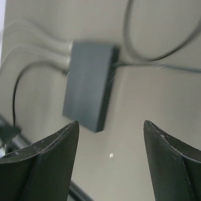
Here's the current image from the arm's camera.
Q: Ignoring left-right and up-down, how far ahead of the fingers along the tool axis is the switch @ 88,96?
A: 12.2 cm
Q: Tell me whether the switch @ 88,96 is left or right of the end effector.
A: left
